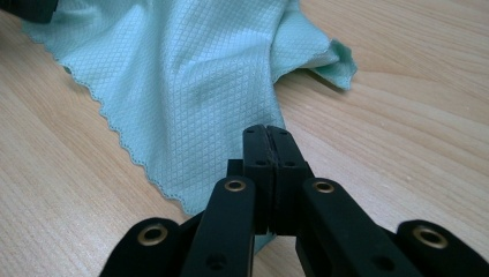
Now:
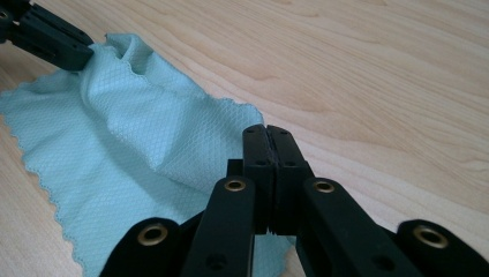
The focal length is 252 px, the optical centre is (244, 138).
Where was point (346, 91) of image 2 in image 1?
[367, 28]
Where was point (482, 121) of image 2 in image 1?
out of view
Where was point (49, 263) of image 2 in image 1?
[59, 188]
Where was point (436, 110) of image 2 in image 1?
[464, 43]
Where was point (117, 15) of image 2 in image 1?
out of view
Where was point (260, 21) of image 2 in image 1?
out of view
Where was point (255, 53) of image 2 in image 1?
out of view
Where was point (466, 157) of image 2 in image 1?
out of view
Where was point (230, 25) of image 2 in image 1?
out of view
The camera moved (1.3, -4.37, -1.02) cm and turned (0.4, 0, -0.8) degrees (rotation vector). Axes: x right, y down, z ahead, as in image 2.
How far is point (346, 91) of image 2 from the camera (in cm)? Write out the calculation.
Match in image 1: (367, 28)
Lens distortion: small
Corrected for the turn = (367, 28) rotated by (-0.4, 0, 0.8) degrees = (368, 32)
Parallax in y = 32 - 91 = -59 px
Pixels from centre = 32 - 138 = -106 px
Depth = (focal length * move down - pixels from centre * move ahead) / parallax = (252 * (-4.37) - (-106) * (-1.02)) / (-59) = (-1101.24 - 108.12) / (-59) = -1209.36 / (-59) = 20.5 cm
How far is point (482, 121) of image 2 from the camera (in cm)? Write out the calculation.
Match in image 1: out of view, so can't triangulate
Estimated depth ~ 18.6 cm
